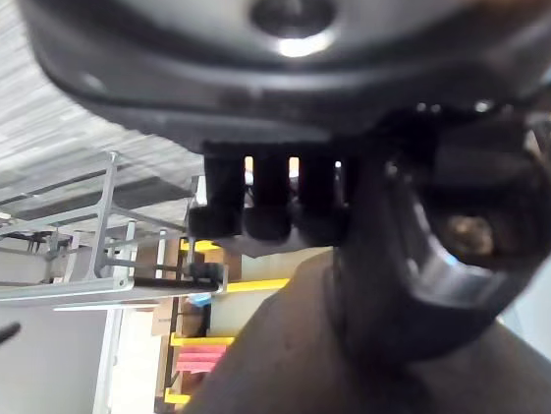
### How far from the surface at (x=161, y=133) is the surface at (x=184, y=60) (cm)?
~1.9 centimetres

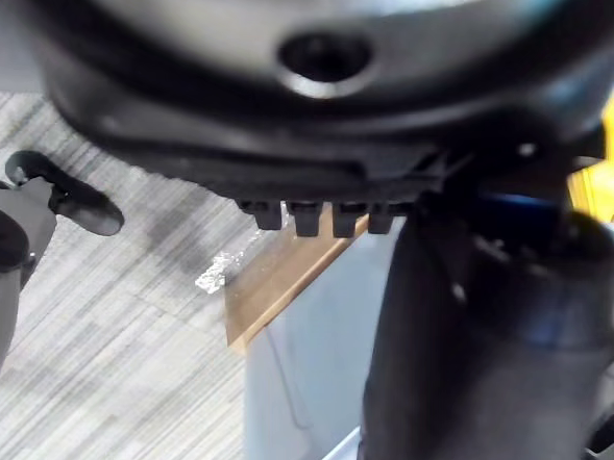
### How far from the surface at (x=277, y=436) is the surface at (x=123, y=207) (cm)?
~53.3 centimetres

